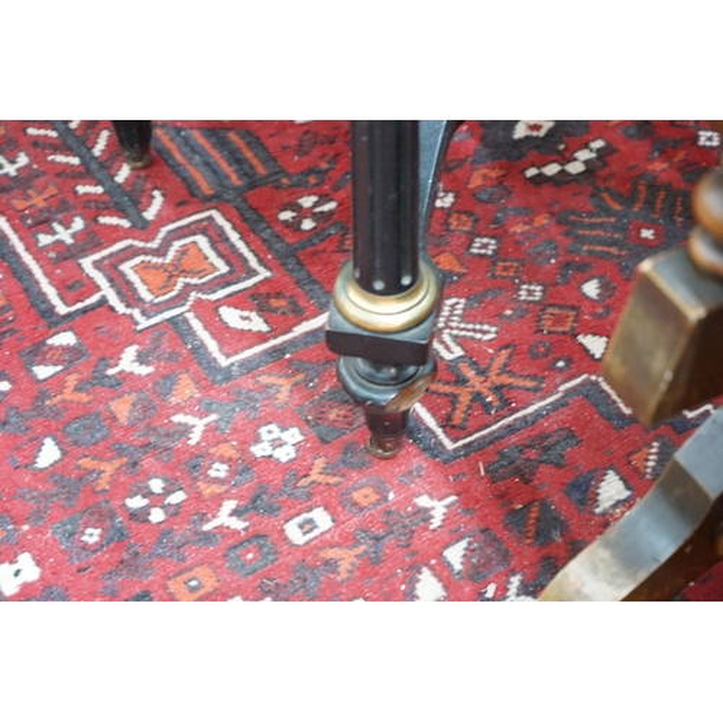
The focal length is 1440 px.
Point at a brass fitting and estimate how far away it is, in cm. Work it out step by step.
Location: (386, 305)
Edges: (334, 302), (437, 301)
Span in pixels = √((437 - 334)² + (302 - 301)²) = 103 px
True span ≈ 6.5 cm
Depth = focal length · true span / span in pixels = 1440 · 6.5 / 103 = 90.9 cm
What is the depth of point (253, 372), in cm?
120.0
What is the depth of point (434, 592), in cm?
106.3
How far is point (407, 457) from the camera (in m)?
1.14
